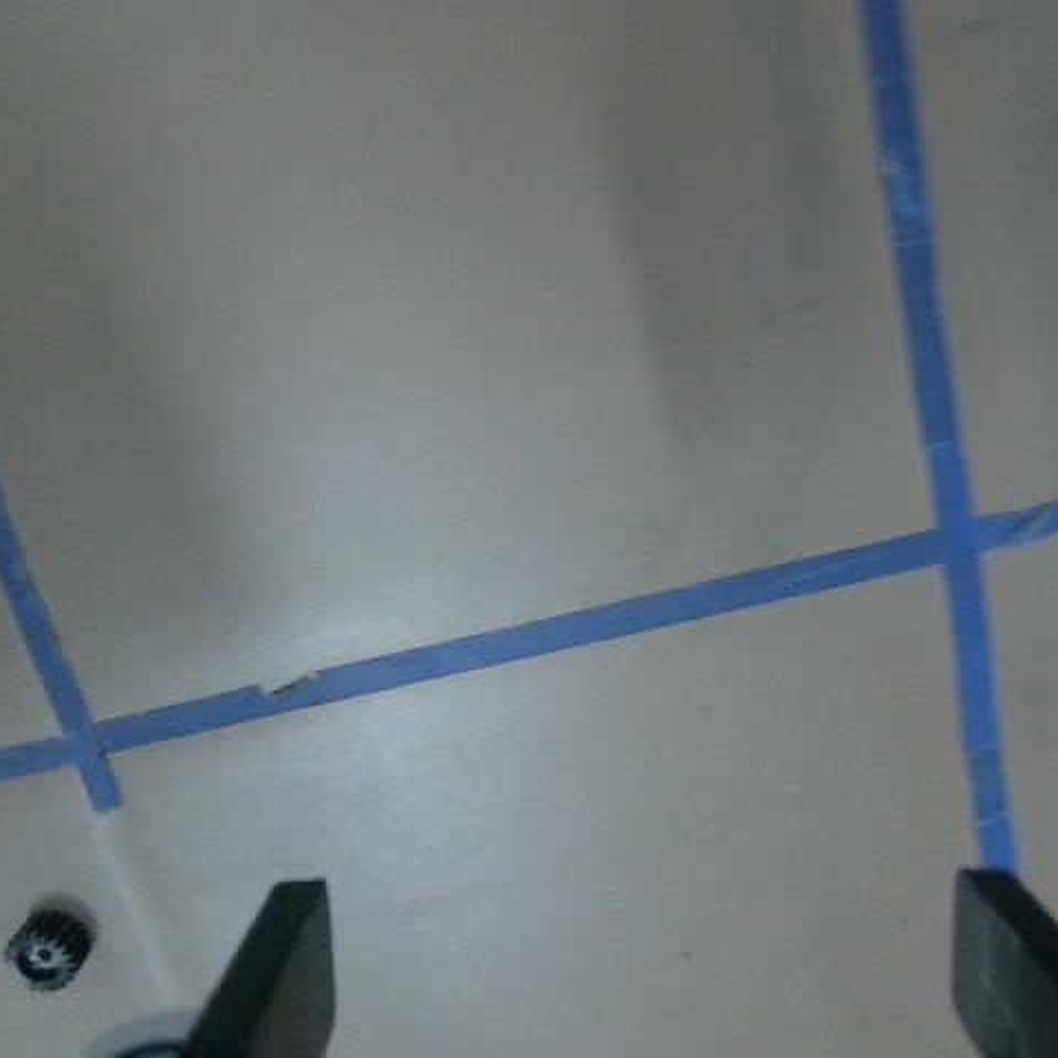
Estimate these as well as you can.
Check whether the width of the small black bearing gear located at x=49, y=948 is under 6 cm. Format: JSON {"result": true}
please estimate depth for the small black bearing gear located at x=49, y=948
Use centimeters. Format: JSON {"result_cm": 30.7}
